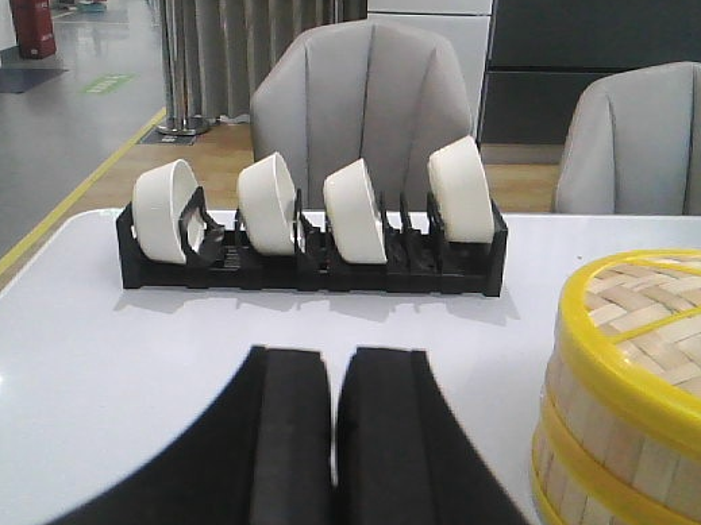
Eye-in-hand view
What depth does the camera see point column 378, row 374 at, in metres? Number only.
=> 0.11
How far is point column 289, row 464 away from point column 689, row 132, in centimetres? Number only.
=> 117
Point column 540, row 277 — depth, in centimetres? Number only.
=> 77
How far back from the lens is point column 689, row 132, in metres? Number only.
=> 1.10
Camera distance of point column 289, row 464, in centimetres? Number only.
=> 9
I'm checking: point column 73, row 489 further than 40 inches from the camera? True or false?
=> False
